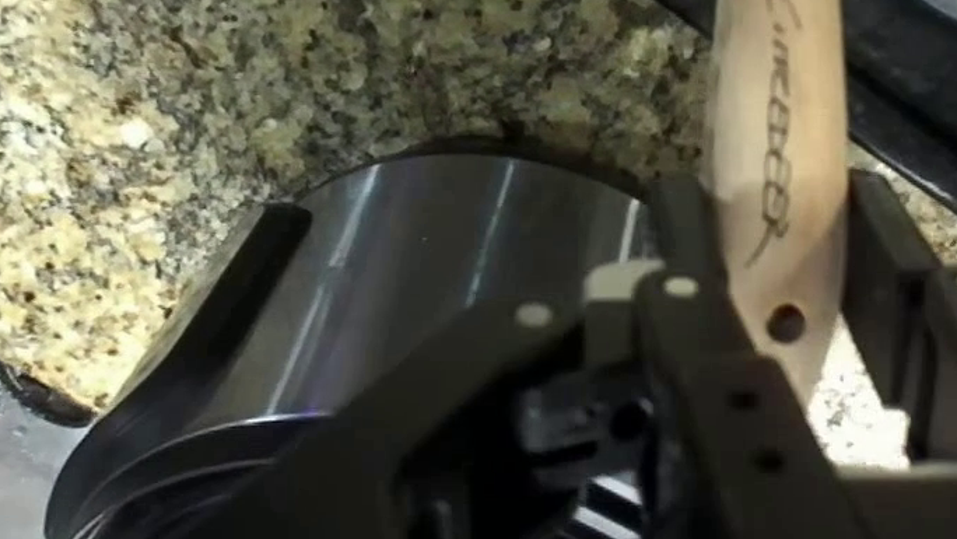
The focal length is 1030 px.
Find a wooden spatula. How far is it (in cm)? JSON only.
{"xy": [781, 49], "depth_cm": 16.2}
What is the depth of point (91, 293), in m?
0.507
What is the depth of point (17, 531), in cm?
88.4
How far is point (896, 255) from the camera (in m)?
0.142
